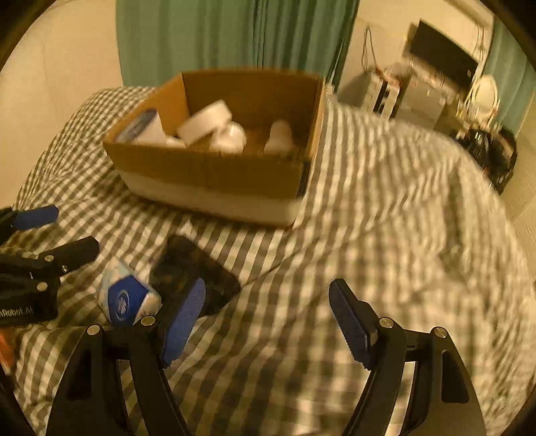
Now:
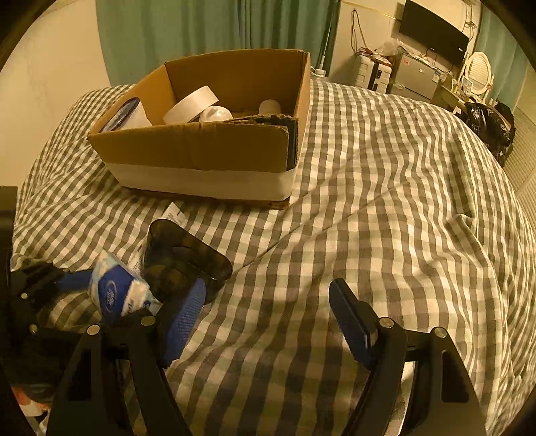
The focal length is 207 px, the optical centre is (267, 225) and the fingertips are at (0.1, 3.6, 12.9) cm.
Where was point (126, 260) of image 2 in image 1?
[133, 267]
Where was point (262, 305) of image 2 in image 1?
[264, 320]
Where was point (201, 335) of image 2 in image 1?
[206, 345]
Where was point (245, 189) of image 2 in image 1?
[253, 211]
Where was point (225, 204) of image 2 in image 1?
[232, 222]
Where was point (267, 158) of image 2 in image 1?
[279, 188]
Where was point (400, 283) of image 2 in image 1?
[391, 309]
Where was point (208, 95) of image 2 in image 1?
[223, 111]
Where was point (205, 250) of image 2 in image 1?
[212, 265]
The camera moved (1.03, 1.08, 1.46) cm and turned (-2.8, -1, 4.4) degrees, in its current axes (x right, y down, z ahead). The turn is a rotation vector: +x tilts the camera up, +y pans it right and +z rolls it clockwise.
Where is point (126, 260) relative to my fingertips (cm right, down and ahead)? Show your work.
Same point in image 1: (133, 267)
Lens distortion: too large to triangulate
Depth by eye ≈ 17.9 cm
Right of the camera ≈ -14.9 cm
Down from the camera ≈ 3.7 cm
From the fingertips = (right, down, depth) - fingertips = (-14.9, 3.7, 17.9) - (0.1, 3.6, 12.9) = (-15.0, 0.1, 5.0) cm
Between the fingers? no
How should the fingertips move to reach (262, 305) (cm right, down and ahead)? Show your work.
Same point in image 1: (264, 320)
Lens distortion: too large to triangulate
Depth by eye ≈ 15.2 cm
Right of the camera ≈ -0.4 cm
Down from the camera ≈ 6.2 cm
From the fingertips = (right, down, depth) - fingertips = (-0.4, 6.2, 15.2) - (0.1, 3.6, 12.9) = (-0.5, 2.6, 2.3) cm
Between the fingers? no
